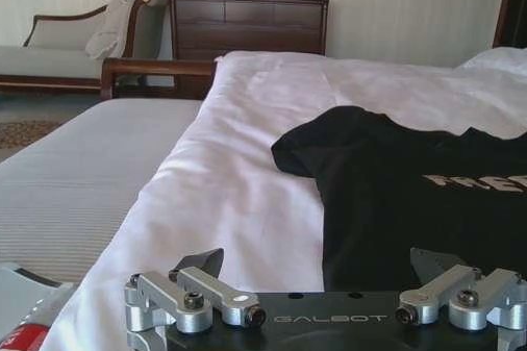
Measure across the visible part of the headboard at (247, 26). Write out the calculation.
Physical size ≈ 113.2 cm
Edge pixels: (171, 25), (325, 29)
Size in the image = sqrt((325 - 171)^2 + (29 - 25)^2) = 154 px
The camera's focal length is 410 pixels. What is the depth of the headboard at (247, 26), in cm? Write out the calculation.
Depth = focal length * physical size / size in the image = 410 * 113.2 / 154 = 301.4 cm
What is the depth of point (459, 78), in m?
1.26
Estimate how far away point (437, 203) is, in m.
0.44
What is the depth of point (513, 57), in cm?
161.6
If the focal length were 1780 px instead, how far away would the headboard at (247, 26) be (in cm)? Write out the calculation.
Depth = focal length * physical size / size in the image = 1780 * 113.2 / 154 = 1308.4 cm
